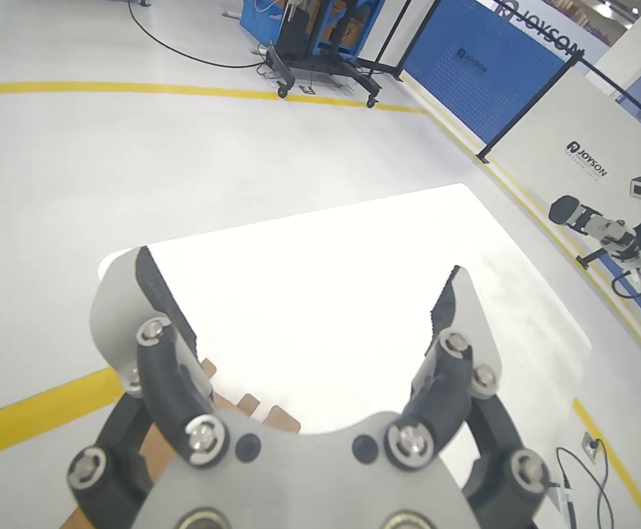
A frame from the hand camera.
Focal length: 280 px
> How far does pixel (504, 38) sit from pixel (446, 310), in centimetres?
About 369.3 centimetres apart.
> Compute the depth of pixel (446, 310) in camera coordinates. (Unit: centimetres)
Its depth is about 10.9 centimetres.
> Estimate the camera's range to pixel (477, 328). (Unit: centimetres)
About 10.0 centimetres.
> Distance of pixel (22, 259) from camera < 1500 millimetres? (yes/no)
Yes.
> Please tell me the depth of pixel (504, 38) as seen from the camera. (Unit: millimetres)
I'd say 2496 millimetres.
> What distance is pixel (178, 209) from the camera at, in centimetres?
Close to 112.5 centimetres.
